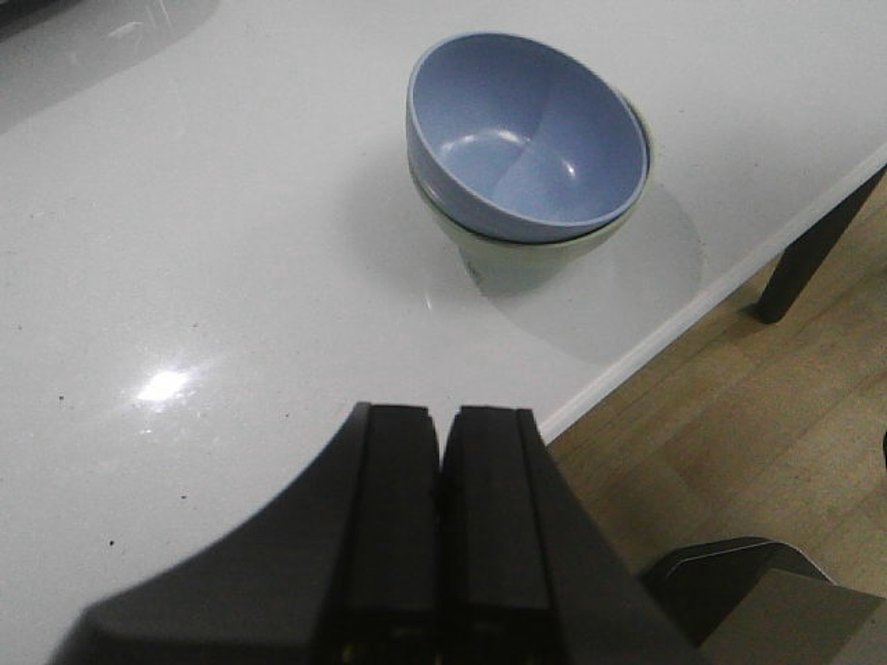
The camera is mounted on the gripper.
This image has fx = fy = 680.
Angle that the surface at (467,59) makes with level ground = 76°
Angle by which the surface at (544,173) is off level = 6°
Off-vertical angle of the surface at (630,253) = 90°
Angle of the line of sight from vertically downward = 27°
